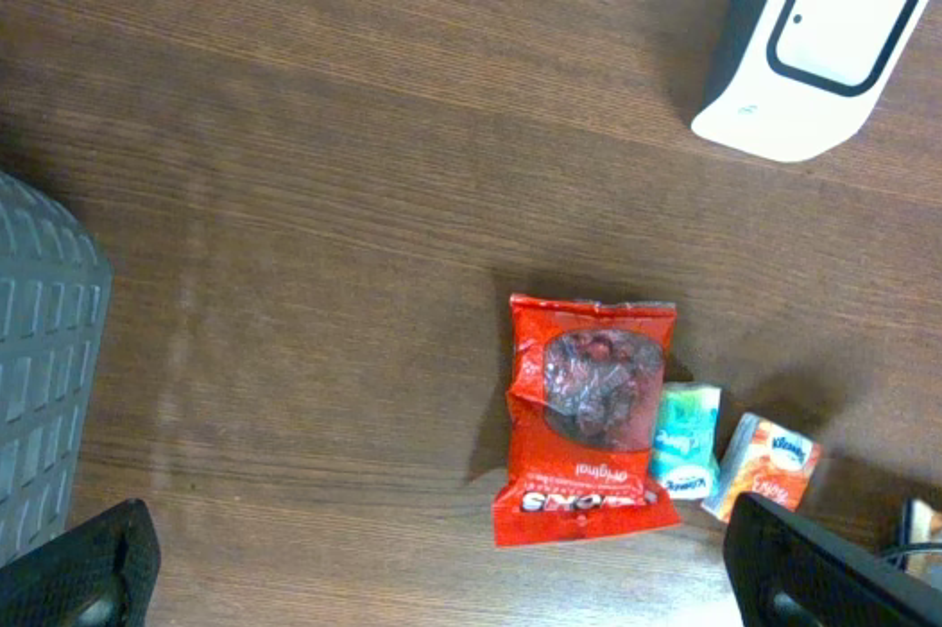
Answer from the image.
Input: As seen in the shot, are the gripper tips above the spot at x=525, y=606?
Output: yes
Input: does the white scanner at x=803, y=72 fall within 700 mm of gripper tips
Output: yes
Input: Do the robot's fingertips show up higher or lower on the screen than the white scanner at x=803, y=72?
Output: lower
